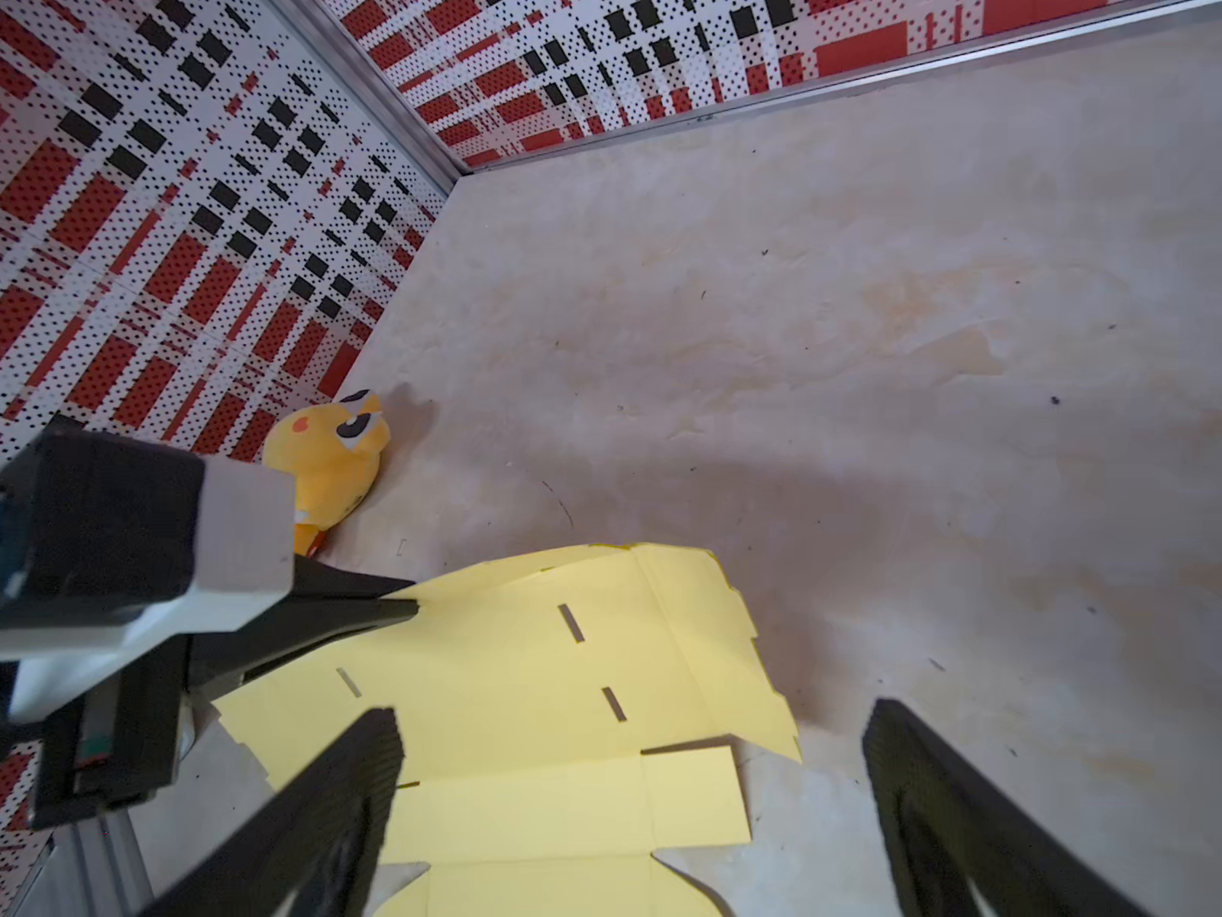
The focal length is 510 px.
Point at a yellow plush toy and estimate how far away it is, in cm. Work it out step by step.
Location: (328, 441)
Edge pixels: (312, 406), (350, 511)
Span in pixels = √((350 − 312)² + (511 − 406)²) = 112 px
Actual span ≈ 8.9 cm
Distance = focal length × actual span / span in pixels = 510 × 8.9 / 112 = 40.5 cm
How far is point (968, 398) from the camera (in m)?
0.248
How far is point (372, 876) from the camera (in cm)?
8.5
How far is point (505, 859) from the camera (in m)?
0.269
